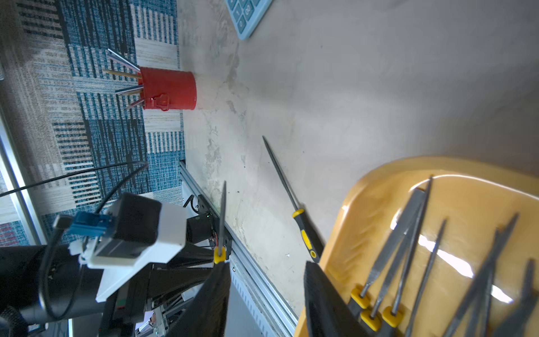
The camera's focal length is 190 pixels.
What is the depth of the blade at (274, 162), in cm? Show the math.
Real span ≈ 11.6 cm
Opposite edges: (262, 135), (297, 210)
Apparent span = sqrt((297 - 262)^2 + (210 - 135)^2) = 83 px
Distance = focal length * real span / apparent span = 190 * 11.6 / 83 = 26.6 cm
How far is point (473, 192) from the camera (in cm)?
12.2
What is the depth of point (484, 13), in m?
0.109
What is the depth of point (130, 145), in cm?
61.8
